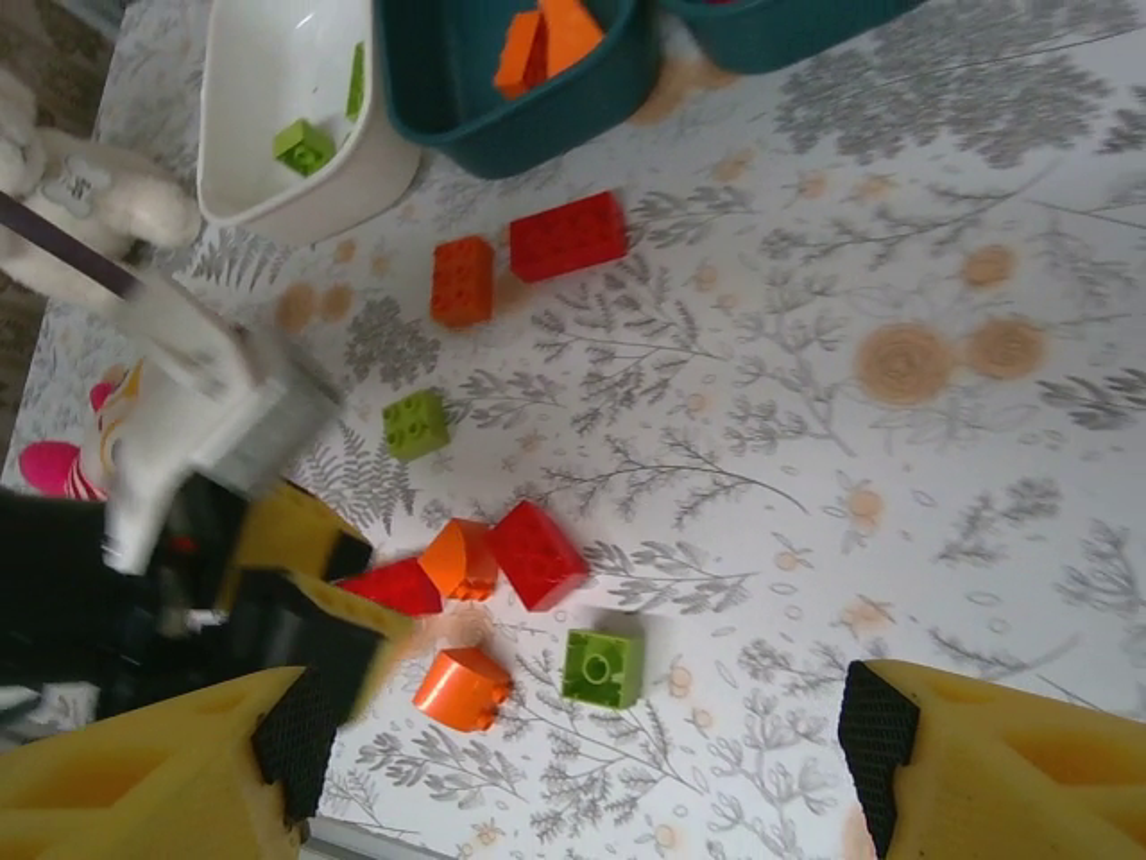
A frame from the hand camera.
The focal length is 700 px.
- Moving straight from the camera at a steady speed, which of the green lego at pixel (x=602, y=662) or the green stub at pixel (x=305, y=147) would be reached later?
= the green stub
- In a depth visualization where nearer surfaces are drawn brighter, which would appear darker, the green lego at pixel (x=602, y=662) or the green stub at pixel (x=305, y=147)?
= the green stub
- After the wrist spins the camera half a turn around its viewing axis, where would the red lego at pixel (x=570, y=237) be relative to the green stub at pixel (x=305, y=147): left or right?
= left
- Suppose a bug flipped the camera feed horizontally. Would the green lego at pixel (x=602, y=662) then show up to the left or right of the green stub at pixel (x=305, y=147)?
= left
